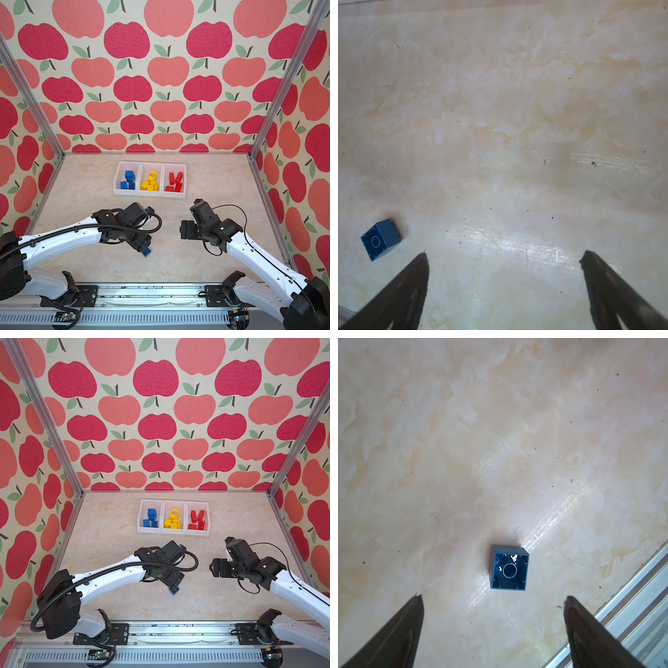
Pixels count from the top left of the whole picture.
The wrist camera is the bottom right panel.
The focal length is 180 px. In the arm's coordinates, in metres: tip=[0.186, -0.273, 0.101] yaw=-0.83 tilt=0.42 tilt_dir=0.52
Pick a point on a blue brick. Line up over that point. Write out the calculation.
Blue brick: pixel (509, 572)
Going straight down, the gripper lands at: (482, 548)
Offset right in the picture ~ 0.023 m
Offset up in the picture ~ -0.015 m
Picture right, in the arm's axes = (cos(yaw), sin(yaw)) = (cos(-0.83), sin(-0.83)) = (0.675, -0.738)
Picture up, in the arm's axes = (-sin(yaw), cos(yaw)) = (0.738, 0.675)
Move = offset right * picture right + offset up * picture up = 0.023 * (0.675, -0.738) + (-0.015) * (0.738, 0.675) = (0.004, -0.027) m
Target = tip + move = (0.186, -0.273) + (0.004, -0.027) = (0.190, -0.300) m
Length of the move = sqrt(0.004**2 + (-0.027)**2) = 0.027 m
Lined up before moving (within 0.02 m)? 0.027 >= 0.02, so no
